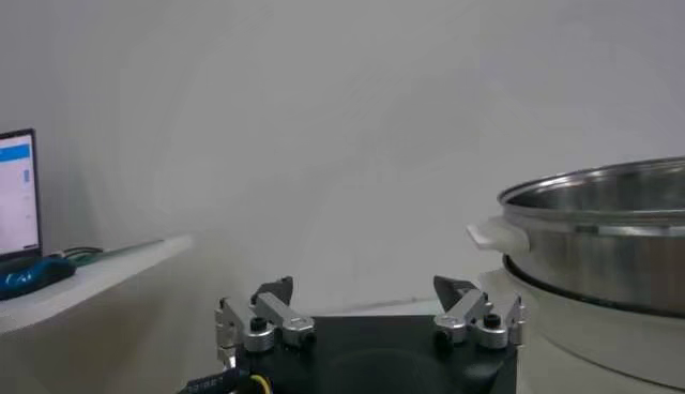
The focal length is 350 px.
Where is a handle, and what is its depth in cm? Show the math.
Pixel: (496, 235)
Edges: (469, 235), (527, 235)
Size in the image = 527 - 469 = 58 px
True size ≈ 5.4 cm
Distance = focal length × true size / size in the image = 350 × 5.4 / 58 = 32.6 cm
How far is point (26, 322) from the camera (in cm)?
32.7
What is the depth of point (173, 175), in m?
0.719
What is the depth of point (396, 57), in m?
0.645
